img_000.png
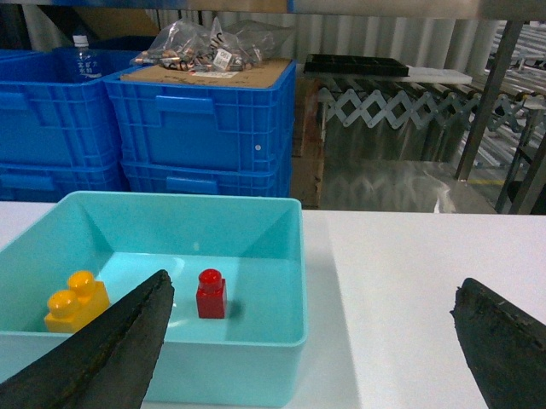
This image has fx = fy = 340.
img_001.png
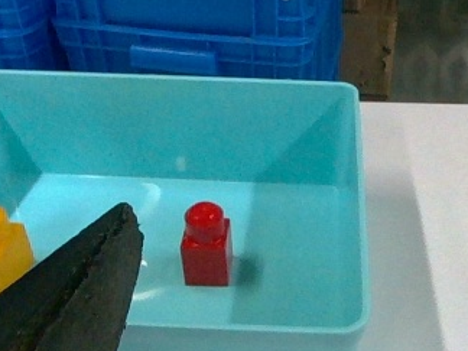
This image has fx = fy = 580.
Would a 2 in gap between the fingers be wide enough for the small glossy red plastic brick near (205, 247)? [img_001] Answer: yep
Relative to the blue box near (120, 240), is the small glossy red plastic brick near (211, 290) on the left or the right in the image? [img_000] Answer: right
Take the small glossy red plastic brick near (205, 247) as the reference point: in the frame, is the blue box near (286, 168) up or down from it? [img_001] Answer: up
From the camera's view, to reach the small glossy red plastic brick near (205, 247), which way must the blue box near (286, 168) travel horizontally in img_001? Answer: left
